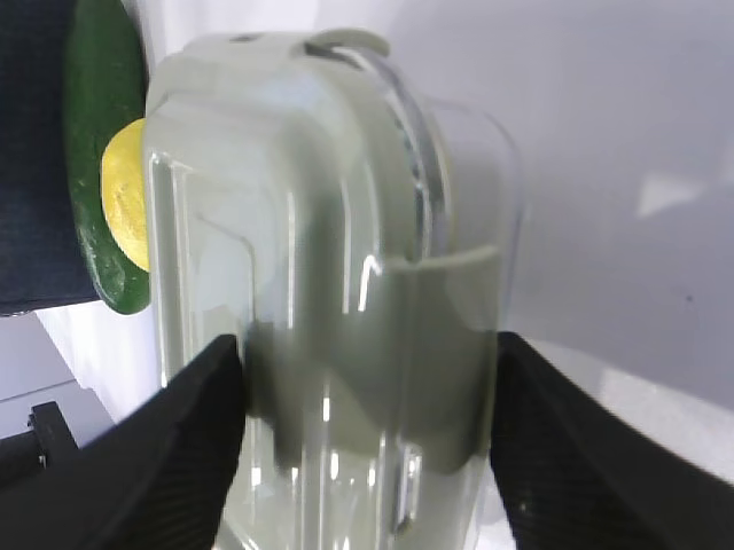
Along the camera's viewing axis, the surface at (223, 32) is 23.1cm out.
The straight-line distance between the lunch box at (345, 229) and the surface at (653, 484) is 5.3cm.
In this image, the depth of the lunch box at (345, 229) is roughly 8.9cm.
